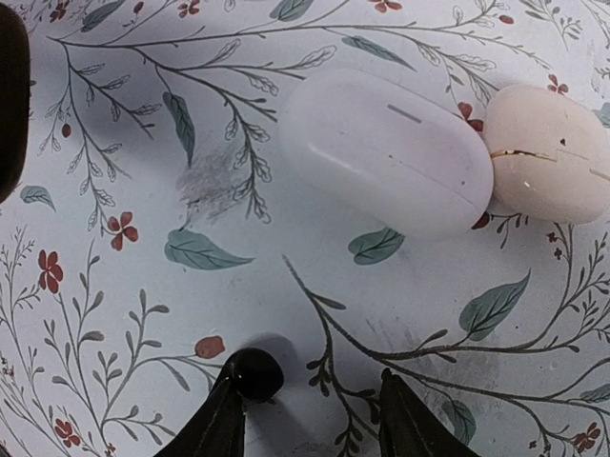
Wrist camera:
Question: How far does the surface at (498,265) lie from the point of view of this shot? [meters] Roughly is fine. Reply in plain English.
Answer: In this image, the depth of the surface at (498,265) is roughly 0.10 metres.

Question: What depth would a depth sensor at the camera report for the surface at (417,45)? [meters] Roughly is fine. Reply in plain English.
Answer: In this image, the depth of the surface at (417,45) is roughly 0.11 metres.

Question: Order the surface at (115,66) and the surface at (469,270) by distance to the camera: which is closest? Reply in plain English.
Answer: Depth-wise, of the surface at (115,66) and the surface at (469,270), the nearer is the surface at (469,270).

